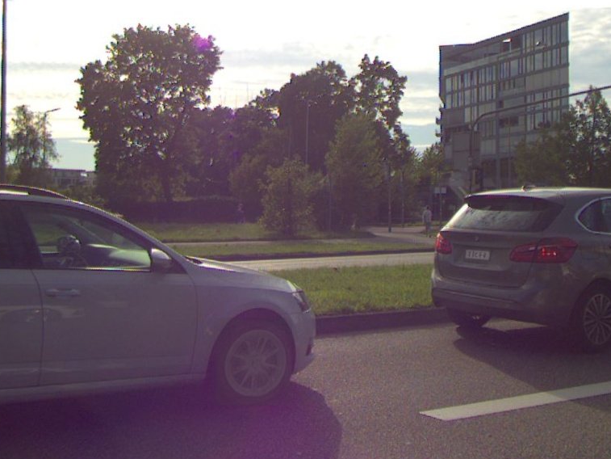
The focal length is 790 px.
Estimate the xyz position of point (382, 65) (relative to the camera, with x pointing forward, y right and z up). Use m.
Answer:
(76.30, 7.37, 15.11)

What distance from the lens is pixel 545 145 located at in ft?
247

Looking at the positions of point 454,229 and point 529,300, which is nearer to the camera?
point 529,300

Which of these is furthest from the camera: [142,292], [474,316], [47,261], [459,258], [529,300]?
[474,316]

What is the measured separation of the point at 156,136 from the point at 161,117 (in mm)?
1950

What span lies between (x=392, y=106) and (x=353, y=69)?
592 cm

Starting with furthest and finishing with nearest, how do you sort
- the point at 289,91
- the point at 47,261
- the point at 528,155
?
the point at 289,91
the point at 528,155
the point at 47,261

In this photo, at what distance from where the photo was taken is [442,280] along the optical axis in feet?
27.7

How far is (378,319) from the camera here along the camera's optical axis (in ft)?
29.8

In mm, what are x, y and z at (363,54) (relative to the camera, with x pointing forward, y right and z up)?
(78296, 5663, 16535)

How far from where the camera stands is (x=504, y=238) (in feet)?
26.1

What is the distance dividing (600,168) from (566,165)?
11.2ft

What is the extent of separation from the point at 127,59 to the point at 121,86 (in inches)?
111

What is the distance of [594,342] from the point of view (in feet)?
26.2

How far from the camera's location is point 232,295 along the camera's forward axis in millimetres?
5494

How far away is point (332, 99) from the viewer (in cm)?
7641

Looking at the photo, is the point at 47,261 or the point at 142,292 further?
the point at 142,292

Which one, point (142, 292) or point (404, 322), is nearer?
point (142, 292)

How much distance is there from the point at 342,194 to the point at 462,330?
106ft

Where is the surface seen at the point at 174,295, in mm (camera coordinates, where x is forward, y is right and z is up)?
(5260, -872, -419)

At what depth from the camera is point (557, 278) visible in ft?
25.4

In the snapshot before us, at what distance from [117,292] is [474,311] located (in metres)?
5.39

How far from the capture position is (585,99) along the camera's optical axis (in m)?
82.1
